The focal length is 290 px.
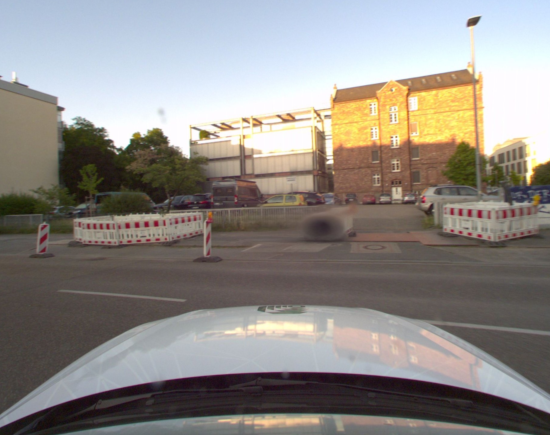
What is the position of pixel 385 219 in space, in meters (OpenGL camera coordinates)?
(5.82, -0.10, -15.30)

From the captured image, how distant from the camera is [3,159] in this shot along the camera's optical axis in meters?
32.5

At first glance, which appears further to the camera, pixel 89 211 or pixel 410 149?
pixel 410 149

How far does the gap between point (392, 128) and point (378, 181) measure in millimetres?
8554

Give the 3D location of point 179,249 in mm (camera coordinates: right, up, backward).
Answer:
(-3621, -1180, -11342)

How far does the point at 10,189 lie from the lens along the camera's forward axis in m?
33.2

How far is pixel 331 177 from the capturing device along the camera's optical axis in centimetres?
5453

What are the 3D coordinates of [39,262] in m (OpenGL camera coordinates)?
(-7.93, -1.46, -10.12)

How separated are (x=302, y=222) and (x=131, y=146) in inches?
2044

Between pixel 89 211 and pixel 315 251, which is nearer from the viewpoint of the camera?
pixel 315 251

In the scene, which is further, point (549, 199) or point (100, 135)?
point (100, 135)

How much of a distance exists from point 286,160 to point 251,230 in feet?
128

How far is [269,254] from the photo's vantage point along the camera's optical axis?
9.41 meters

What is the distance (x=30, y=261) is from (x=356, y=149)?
1794 inches

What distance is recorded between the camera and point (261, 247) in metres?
10.6

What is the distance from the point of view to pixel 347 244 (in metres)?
9.71

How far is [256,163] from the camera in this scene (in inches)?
2130

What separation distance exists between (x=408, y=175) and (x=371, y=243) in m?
40.3

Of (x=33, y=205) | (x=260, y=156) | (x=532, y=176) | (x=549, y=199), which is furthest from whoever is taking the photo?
(x=260, y=156)

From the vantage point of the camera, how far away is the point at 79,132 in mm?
43245

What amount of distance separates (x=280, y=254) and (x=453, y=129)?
4515 centimetres

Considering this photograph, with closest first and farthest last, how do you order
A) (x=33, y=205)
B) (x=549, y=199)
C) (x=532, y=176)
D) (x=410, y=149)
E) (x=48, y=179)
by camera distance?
(x=549, y=199) < (x=532, y=176) < (x=33, y=205) < (x=48, y=179) < (x=410, y=149)

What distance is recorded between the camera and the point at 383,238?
1041 cm
